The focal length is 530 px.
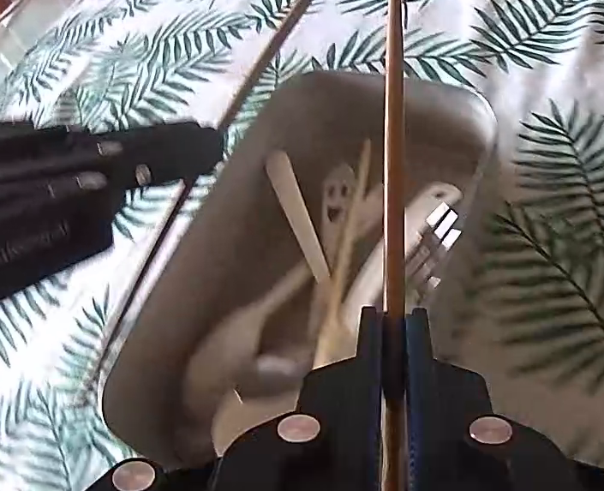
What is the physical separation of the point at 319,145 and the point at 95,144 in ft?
0.54

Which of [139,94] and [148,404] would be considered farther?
[139,94]

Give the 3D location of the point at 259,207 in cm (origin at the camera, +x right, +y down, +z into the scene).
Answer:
(-2.3, -1.9, 27.7)

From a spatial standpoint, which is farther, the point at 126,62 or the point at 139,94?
the point at 126,62

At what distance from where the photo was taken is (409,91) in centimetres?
24.7

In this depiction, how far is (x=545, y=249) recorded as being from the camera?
0.757 feet

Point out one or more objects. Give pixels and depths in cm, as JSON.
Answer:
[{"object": "tray", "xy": [190, 277], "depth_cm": 25.0}]

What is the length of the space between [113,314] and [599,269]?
0.878ft

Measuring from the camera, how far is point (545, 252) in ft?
0.76

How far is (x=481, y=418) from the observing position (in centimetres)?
7.6

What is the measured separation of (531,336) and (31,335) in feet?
1.00

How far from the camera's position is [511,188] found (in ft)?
0.83

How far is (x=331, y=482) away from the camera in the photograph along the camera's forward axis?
72mm

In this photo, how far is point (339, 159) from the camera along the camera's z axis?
29.2 centimetres

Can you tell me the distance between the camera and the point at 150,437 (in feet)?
0.75

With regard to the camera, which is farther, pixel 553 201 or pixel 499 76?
pixel 499 76

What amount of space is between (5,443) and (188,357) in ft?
0.53

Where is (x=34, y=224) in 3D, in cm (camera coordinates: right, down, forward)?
(-5.7, -0.3, 10.2)
